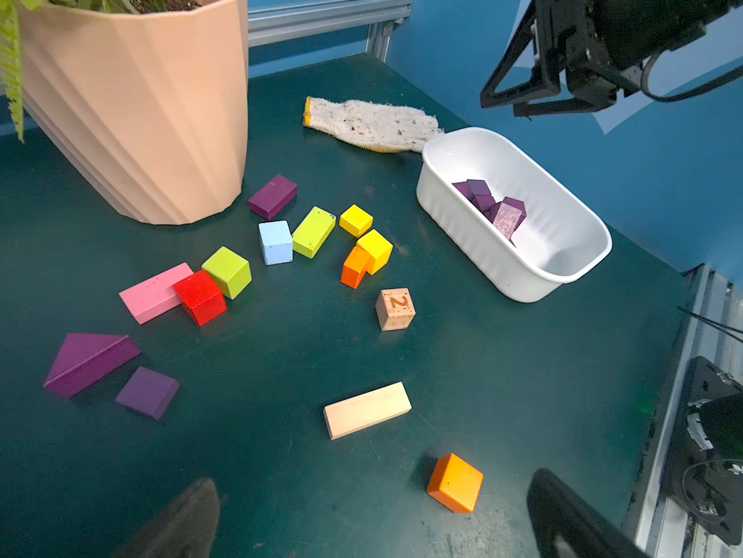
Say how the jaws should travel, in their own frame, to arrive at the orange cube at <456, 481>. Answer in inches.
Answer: right 2.6 inches, down 5.3 inches, forward 3.8 inches
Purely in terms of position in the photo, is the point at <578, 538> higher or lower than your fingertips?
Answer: lower
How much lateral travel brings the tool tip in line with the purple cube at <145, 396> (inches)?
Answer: left 6.7 inches
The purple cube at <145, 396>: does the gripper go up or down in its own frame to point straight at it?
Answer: down
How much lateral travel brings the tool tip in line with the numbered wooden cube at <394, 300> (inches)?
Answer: right 0.9 inches
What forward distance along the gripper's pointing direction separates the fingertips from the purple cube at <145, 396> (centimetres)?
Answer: ~12.0 centimetres
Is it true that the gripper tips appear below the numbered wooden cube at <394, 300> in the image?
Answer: yes
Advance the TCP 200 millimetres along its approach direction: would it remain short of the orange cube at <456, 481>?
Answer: no
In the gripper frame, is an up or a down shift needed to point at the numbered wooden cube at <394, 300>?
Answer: down
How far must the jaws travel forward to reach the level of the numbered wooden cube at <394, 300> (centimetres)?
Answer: ~21.6 centimetres
